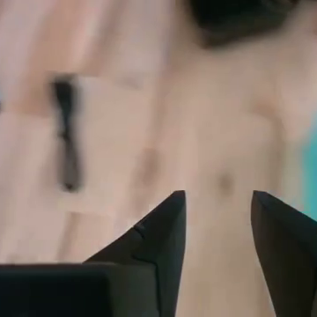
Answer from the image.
How far must the end effector move forward until its tips are level with the thin black clip at column 68, row 131?
=> 6.0 inches
Is the thin black clip at column 68, row 131 located at the right of the gripper, in this picture? Return a boolean.
=> false
